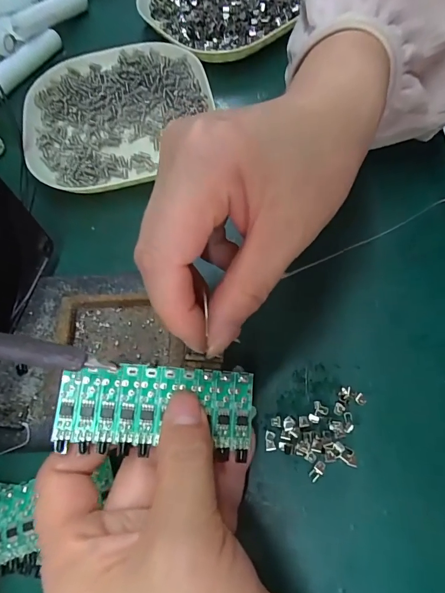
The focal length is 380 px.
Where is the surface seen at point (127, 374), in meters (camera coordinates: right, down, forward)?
(-0.040, 0.033, 0.161)

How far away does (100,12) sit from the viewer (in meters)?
0.39

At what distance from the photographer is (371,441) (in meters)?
0.20

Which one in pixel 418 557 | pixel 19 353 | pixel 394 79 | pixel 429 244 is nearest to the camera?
pixel 19 353

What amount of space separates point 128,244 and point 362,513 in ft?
0.74

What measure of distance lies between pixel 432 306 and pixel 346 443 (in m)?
0.10

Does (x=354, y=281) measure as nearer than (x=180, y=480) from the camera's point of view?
No

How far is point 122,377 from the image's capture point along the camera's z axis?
16.1cm

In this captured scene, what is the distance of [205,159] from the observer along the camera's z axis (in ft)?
0.41

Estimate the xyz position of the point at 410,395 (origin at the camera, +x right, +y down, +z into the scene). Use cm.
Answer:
(10.1, 5.3, 20.4)

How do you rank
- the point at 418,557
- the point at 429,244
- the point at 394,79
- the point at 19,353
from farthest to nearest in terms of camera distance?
1. the point at 429,244
2. the point at 394,79
3. the point at 418,557
4. the point at 19,353

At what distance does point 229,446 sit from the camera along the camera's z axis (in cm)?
15.9

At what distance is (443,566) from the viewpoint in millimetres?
175

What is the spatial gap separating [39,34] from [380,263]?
1.155 ft

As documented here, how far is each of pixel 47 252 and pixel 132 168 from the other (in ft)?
0.29

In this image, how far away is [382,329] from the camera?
222mm

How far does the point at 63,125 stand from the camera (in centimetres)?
30.5

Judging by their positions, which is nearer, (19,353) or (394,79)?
(19,353)

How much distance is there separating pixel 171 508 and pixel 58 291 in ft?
0.53

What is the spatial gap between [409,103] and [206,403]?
0.19 meters

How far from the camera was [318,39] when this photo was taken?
202mm

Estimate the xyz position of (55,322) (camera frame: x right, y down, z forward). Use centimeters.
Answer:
(-10.0, 1.5, 22.8)
